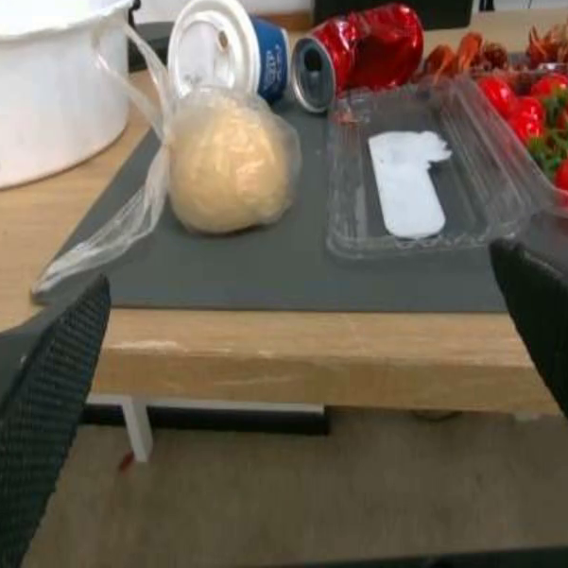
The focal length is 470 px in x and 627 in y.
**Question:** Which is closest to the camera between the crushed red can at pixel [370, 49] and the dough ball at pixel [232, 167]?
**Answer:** dough ball

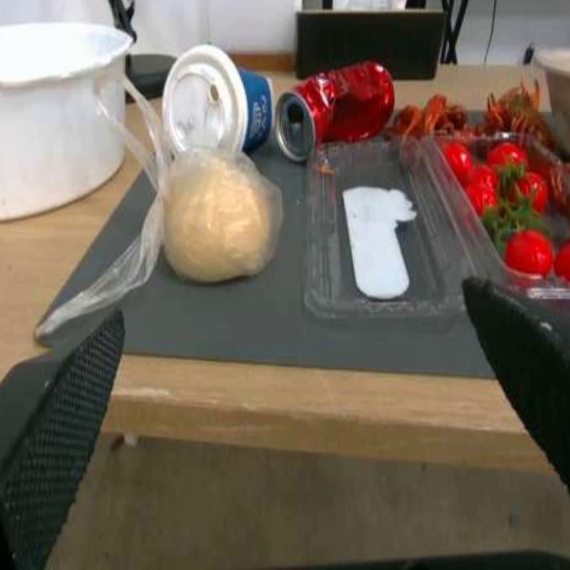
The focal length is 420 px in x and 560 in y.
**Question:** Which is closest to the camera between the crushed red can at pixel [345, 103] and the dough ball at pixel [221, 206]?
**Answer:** dough ball

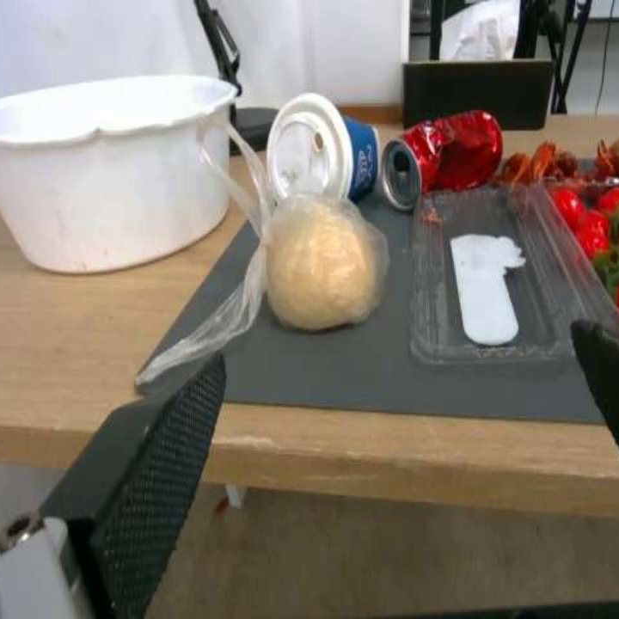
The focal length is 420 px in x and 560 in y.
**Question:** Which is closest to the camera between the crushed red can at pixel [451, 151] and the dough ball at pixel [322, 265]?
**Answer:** dough ball

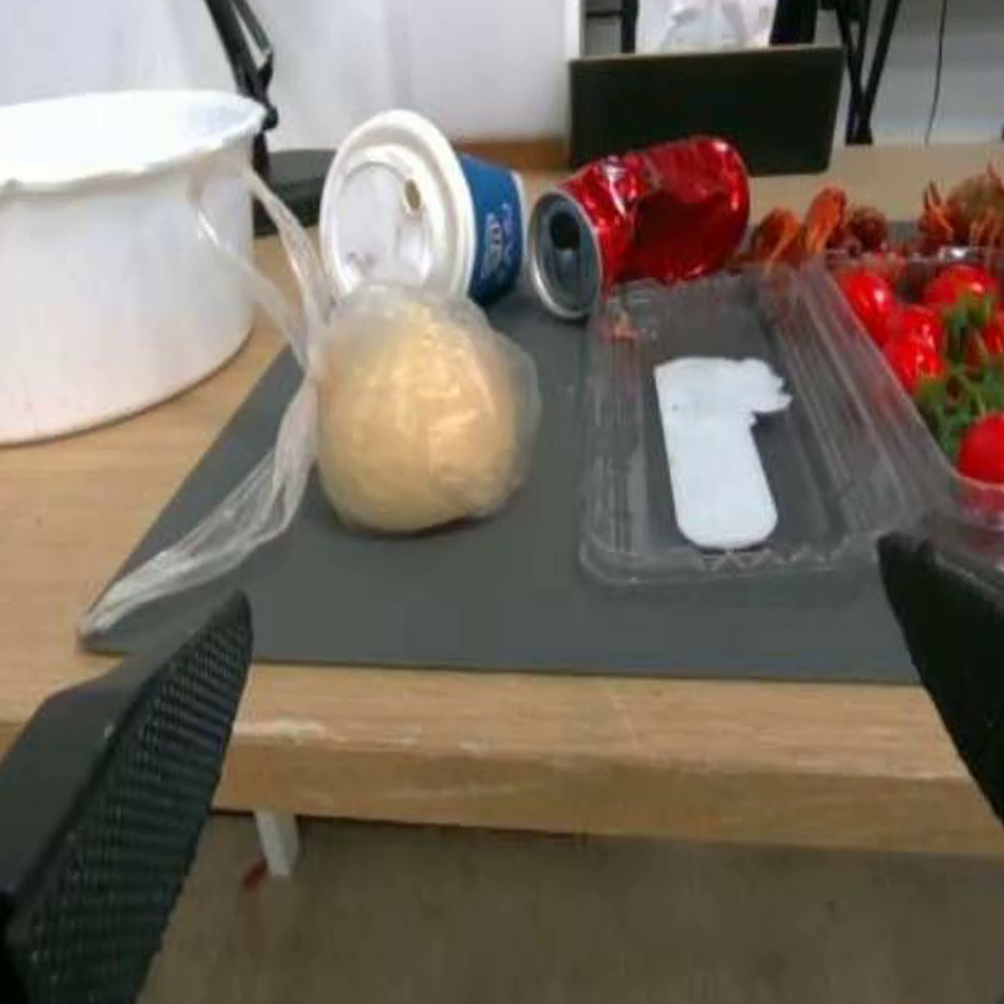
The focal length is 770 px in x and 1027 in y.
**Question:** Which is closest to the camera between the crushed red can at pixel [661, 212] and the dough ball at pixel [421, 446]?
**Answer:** dough ball

